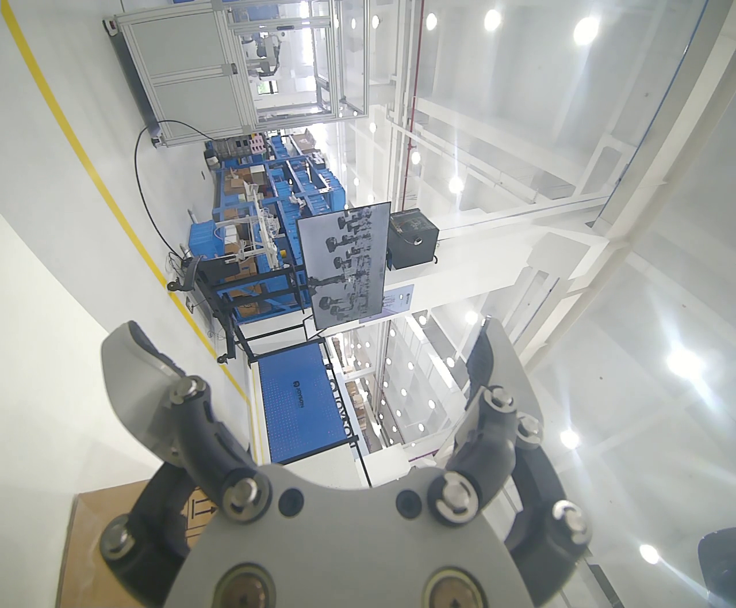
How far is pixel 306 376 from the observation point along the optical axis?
374.9cm

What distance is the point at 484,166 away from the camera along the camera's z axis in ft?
15.414

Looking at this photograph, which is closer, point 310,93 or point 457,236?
point 310,93

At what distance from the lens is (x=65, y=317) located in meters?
0.296

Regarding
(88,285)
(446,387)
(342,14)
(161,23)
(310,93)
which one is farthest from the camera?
(446,387)

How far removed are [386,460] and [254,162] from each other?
21.207 feet

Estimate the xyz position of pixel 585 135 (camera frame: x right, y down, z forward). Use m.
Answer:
(3.489, -2.594, 3.848)

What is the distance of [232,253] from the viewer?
9.260 ft

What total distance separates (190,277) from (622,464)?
6.749m

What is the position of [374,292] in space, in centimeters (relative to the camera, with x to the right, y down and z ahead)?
(24.4, -18.2, 299.3)

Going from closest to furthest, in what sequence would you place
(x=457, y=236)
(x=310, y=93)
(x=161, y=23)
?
(x=161, y=23) → (x=310, y=93) → (x=457, y=236)

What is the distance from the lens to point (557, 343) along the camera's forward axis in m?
5.150

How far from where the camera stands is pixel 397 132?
5328 mm

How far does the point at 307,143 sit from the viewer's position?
577.5cm

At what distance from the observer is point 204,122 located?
7.836 feet

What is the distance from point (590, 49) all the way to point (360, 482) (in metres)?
6.270

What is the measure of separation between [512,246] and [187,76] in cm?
428.0

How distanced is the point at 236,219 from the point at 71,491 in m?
3.402

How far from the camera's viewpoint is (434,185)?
5383 mm

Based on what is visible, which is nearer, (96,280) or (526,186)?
(96,280)

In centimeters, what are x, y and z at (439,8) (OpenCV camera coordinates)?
(144.5, -494.7, 416.9)

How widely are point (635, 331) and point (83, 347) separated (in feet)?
19.904

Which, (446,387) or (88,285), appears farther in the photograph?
(446,387)
